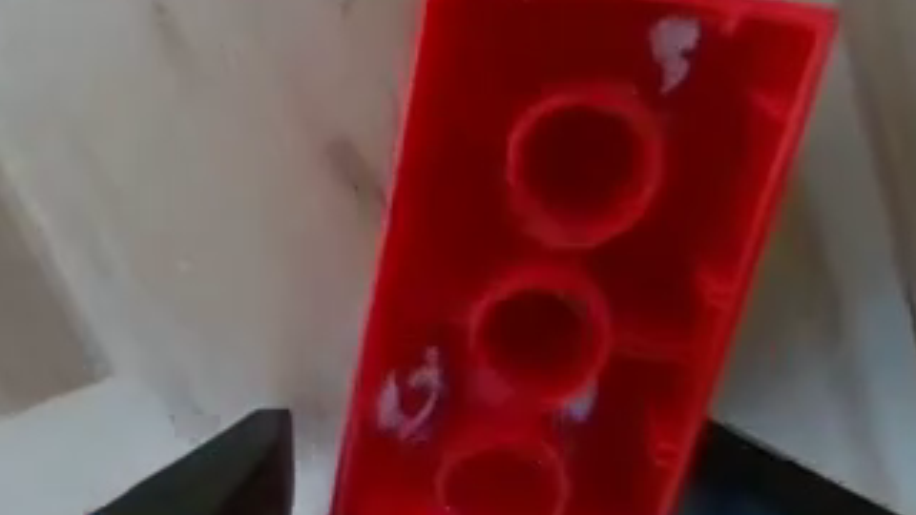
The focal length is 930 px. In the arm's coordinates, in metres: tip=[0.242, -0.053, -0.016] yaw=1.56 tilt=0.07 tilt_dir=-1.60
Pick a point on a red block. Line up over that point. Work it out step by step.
Red block: at (576, 419)
Where the gripper would land: (496, 459)
Error right in the image ≈ 0.008 m
Error up in the image ≈ 0.015 m
Image right, in the arm's axes = (cos(yaw), sin(yaw)) = (cos(1.56), sin(1.56)) = (0.011, 1.000)
Image up, in the arm's axes = (-sin(yaw), cos(yaw)) = (-1.000, 0.011)
Move = error right · image right + error up · image up = 0.008 · (0.011, 1.000) + 0.015 · (-1.000, 0.011) = (-0.015, 0.008) m
New position = tip + move = (0.242, -0.053) + (-0.015, 0.008) = (0.227, -0.045) m
Distance to move = √((-0.015)² + 0.008²) = 0.017 m
Lined up before the move (within 0.02 m)? 0.017 < 0.02, so yes
